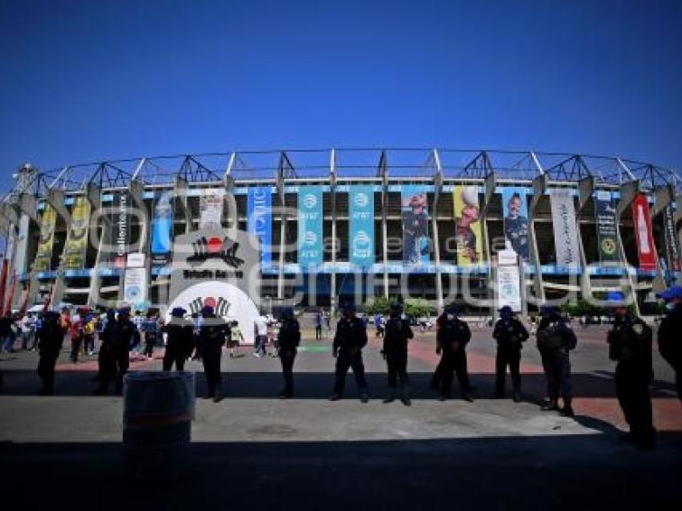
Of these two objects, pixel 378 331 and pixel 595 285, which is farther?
pixel 595 285

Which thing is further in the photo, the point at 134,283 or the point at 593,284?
the point at 593,284

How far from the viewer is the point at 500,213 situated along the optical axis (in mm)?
62654

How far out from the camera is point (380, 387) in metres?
10.6

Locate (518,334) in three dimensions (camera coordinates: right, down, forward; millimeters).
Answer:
(3431, 1524, 8876)

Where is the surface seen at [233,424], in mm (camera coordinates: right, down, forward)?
(-1613, 2544, 6952)

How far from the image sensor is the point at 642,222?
50.5m

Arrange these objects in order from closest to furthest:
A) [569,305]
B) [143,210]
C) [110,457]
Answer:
[110,457] < [569,305] < [143,210]

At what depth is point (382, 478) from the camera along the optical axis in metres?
4.52

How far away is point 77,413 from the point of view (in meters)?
7.80

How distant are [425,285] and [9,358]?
181 feet

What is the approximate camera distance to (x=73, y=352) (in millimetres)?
16334

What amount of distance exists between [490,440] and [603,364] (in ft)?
37.0

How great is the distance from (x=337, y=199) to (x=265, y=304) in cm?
2123

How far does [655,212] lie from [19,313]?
66.1 m

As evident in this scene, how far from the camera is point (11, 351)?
2077 centimetres

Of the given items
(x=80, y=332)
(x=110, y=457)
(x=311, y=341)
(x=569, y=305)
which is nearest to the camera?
(x=110, y=457)

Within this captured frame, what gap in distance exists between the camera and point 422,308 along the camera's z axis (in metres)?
46.6

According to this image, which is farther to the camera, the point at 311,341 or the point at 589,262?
the point at 589,262

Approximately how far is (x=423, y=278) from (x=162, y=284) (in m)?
35.3

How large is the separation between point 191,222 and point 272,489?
57.8 metres

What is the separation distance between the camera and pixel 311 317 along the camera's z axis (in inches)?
2104

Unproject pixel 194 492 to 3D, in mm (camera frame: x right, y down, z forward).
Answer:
(-1300, 2107, 4117)
